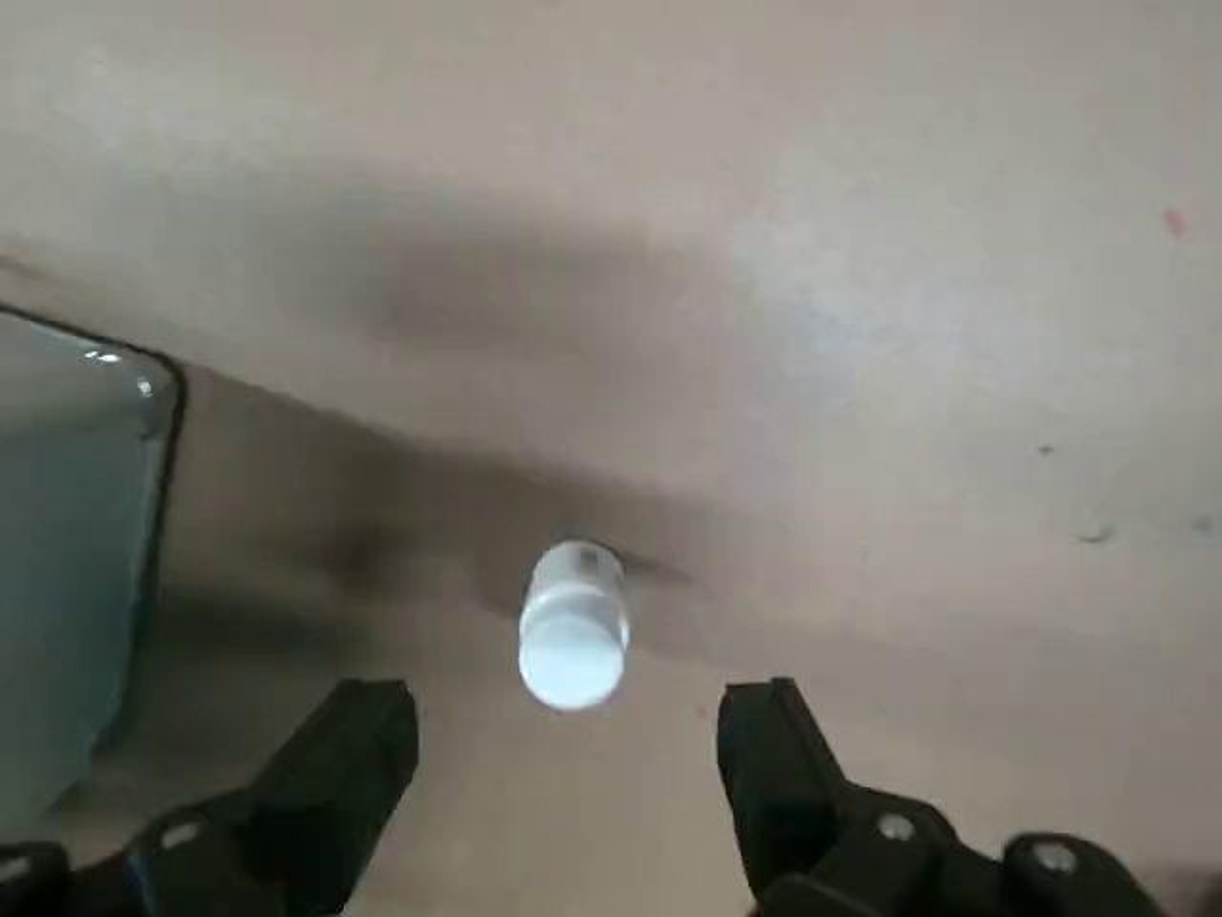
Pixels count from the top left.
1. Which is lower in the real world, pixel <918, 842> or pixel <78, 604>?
Pixel <78, 604>.
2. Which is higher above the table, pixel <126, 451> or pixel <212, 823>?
Pixel <212, 823>.
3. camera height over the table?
242 millimeters.
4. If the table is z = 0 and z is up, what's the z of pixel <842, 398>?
0 millimeters.
